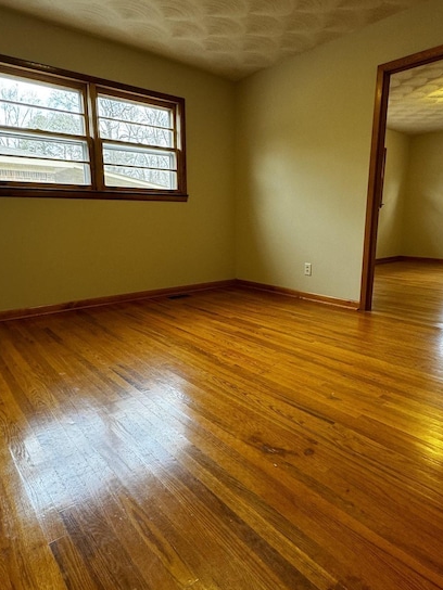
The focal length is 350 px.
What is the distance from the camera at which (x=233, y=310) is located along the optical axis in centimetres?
329

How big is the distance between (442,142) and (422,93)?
2.52m

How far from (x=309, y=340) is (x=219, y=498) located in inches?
61.6

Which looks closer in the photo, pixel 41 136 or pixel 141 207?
pixel 41 136

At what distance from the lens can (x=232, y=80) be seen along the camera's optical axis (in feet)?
13.5

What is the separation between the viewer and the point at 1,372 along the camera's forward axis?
6.45ft

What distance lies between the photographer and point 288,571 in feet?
2.71

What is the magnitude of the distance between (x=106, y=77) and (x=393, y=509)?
3.77m

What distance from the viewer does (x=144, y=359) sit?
84.6 inches

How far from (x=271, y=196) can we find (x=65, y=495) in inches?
138

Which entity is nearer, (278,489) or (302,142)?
(278,489)

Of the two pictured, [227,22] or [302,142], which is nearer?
[227,22]

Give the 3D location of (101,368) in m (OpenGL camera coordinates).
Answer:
(-0.68, -0.42, -2.03)

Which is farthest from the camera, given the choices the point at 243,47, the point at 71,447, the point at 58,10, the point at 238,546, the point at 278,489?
the point at 243,47

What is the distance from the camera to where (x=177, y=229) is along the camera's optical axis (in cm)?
393

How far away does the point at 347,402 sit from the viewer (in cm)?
159

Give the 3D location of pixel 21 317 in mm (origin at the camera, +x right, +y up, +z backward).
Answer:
(-1710, -194, -3054)

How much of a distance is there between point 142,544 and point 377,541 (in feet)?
2.00

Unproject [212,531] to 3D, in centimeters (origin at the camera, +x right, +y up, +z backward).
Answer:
(-2, -64, -94)

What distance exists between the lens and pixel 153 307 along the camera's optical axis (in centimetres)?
344

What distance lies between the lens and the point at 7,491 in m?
1.11

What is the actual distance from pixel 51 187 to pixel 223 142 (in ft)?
6.73

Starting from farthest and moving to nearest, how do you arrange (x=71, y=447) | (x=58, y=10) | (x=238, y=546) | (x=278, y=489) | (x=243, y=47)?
1. (x=243, y=47)
2. (x=58, y=10)
3. (x=71, y=447)
4. (x=278, y=489)
5. (x=238, y=546)
